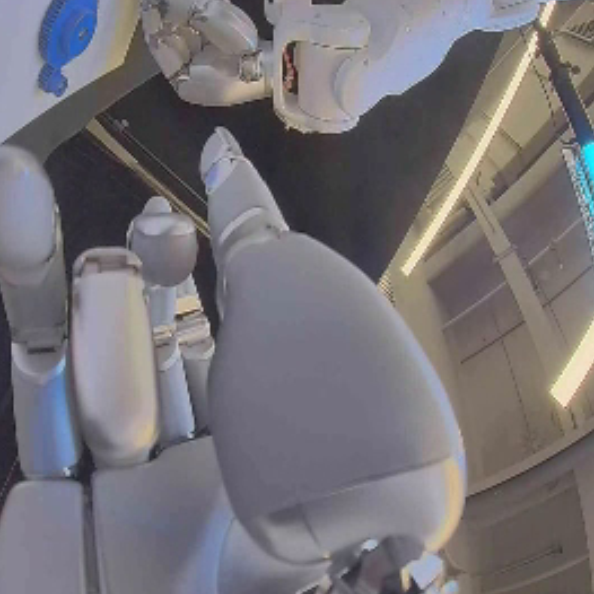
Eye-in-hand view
farther one between pixel (491, 337) and pixel (502, 134): Pixel (502, 134).
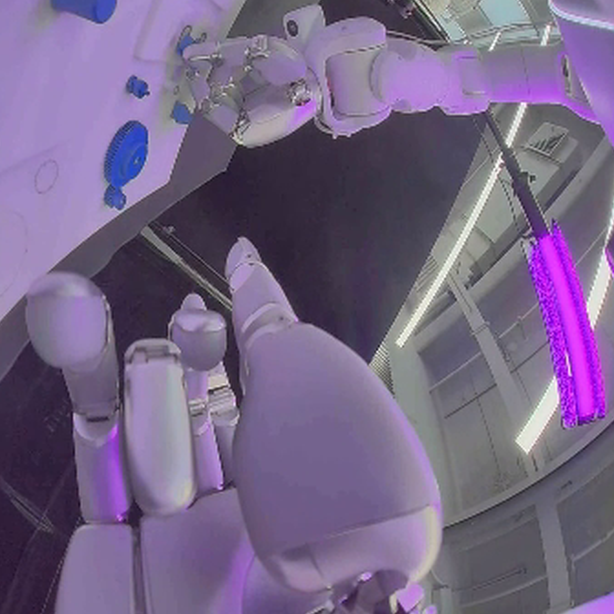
farther one between pixel (154, 154) and pixel (397, 187): Pixel (397, 187).
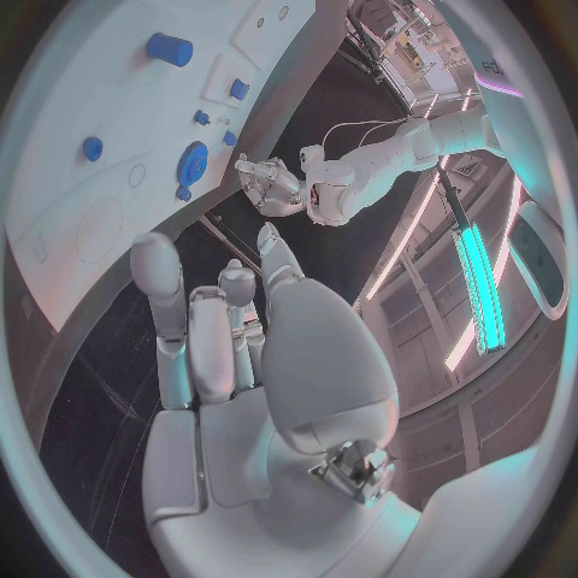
farther one between pixel (229, 216) and pixel (355, 249): Pixel (355, 249).
